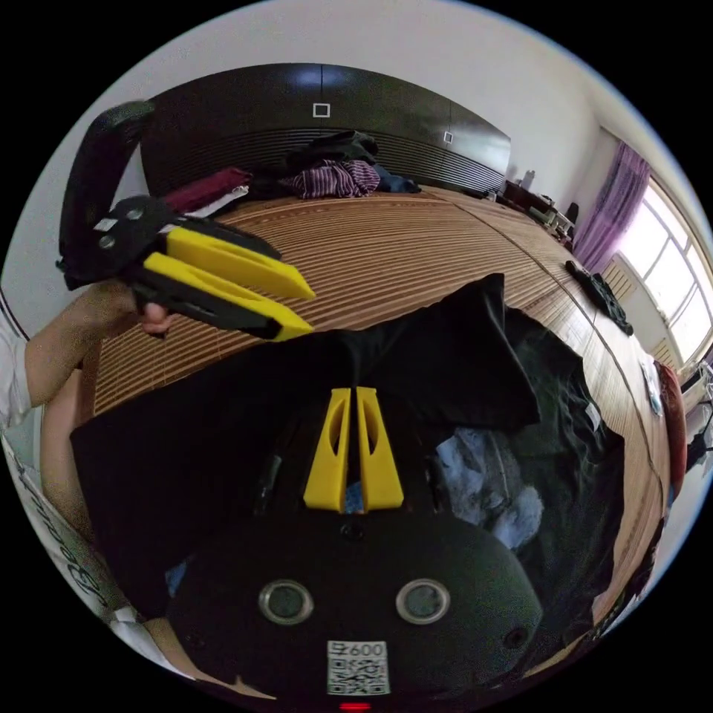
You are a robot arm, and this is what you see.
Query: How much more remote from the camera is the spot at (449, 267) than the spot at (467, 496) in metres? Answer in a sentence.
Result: The depth of the spot at (449, 267) minus the depth of the spot at (467, 496) comes out to 0.204 metres.
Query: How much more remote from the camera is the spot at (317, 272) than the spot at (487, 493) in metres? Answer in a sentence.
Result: The depth of the spot at (317, 272) minus the depth of the spot at (487, 493) comes out to 0.150 metres.
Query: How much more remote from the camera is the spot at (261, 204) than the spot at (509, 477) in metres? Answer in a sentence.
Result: The depth of the spot at (261, 204) minus the depth of the spot at (509, 477) comes out to 0.319 metres.
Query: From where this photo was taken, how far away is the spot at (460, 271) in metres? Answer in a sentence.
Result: The distance between the lens and the spot at (460, 271) is 0.378 metres.
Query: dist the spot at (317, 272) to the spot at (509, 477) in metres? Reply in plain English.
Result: Straight-line distance, the spot at (317, 272) to the spot at (509, 477): 0.405 metres.
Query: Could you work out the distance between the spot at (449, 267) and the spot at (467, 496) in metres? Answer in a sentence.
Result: Measured point to point, the spot at (449, 267) and the spot at (467, 496) are 0.403 metres apart.
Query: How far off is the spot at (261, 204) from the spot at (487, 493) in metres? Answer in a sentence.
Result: Taking depth into account, the spot at (487, 493) and the spot at (261, 204) are 0.852 metres apart.
